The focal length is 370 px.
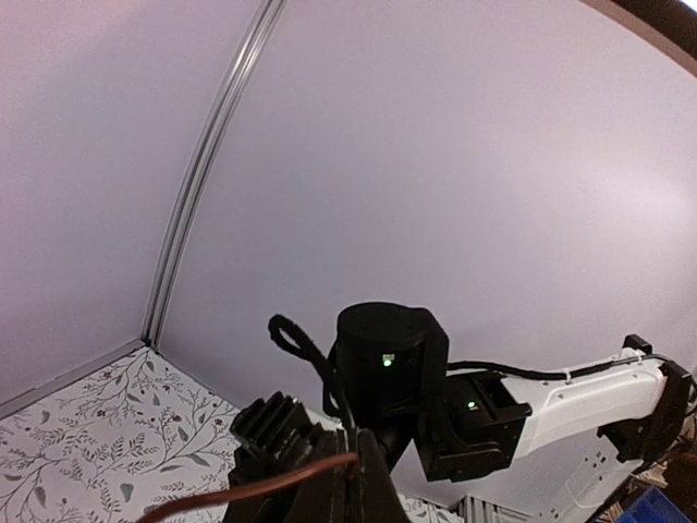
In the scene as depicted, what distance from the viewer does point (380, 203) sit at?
1.898 feet

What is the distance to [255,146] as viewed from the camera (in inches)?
24.05

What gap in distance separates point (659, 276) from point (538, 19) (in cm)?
48.7

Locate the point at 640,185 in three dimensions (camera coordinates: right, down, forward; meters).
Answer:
(0.495, -0.118, 0.478)

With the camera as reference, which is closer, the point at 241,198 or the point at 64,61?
the point at 64,61

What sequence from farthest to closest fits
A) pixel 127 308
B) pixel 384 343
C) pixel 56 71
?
1. pixel 127 308
2. pixel 56 71
3. pixel 384 343

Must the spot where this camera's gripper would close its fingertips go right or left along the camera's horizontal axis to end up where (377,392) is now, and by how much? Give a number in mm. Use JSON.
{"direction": "right", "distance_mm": 19}

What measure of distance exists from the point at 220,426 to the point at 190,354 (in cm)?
19.3

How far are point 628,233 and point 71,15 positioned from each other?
0.82 meters

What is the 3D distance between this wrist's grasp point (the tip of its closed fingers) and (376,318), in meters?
0.15

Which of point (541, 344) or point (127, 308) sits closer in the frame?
point (541, 344)

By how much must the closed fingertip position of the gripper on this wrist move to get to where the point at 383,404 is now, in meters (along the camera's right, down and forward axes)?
(0.024, 0.041, 0.127)

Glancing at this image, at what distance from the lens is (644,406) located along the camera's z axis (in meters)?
0.25

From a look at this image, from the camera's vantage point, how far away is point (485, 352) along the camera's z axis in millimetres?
572

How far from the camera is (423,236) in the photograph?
57.1 cm

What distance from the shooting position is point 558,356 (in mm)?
545

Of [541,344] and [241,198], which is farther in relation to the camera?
[241,198]

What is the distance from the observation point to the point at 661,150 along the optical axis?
459mm

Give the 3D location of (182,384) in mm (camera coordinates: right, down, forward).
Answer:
(-300, 235, 613)

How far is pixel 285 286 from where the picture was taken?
2.069 ft

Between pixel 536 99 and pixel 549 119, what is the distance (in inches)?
1.48

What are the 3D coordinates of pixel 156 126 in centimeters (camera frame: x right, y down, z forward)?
(-28.4, -19.5, 48.7)

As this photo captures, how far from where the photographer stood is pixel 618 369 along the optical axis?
0.27m

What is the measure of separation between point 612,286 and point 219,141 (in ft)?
2.39

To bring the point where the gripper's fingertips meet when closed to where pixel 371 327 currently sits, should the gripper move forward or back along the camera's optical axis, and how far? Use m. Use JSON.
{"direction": "forward", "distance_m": 0.135}

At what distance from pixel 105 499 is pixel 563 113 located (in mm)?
859

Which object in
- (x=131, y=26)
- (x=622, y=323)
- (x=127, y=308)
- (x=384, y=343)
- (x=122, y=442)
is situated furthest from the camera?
(x=127, y=308)
